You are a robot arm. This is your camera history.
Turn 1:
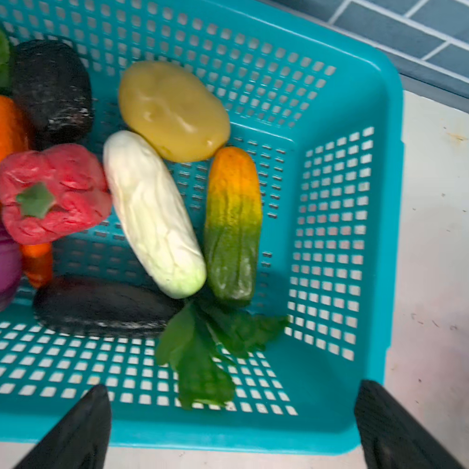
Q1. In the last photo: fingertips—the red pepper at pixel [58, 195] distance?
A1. about 16.8 centimetres

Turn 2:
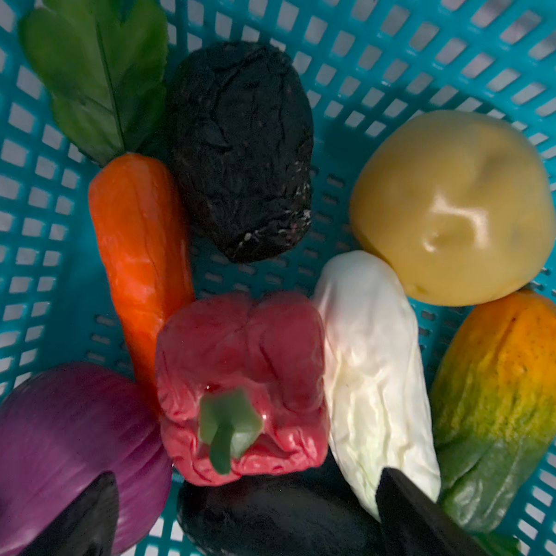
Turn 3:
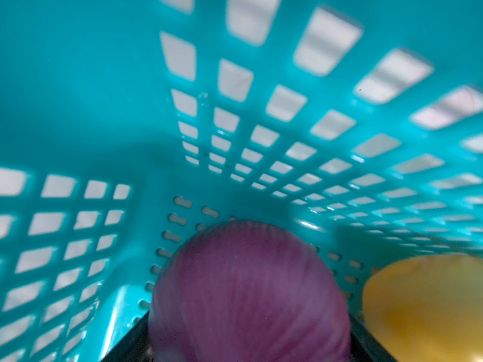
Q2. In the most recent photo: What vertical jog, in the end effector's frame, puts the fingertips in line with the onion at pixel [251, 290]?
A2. up: 3.5 centimetres

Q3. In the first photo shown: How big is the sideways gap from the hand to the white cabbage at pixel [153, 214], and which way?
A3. left: 5.8 centimetres

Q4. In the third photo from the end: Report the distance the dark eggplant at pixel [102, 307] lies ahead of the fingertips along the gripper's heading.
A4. about 11.9 centimetres

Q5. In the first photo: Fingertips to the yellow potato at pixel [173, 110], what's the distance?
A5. about 19.3 centimetres

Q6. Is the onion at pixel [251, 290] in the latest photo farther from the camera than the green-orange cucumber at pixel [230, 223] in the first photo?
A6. no

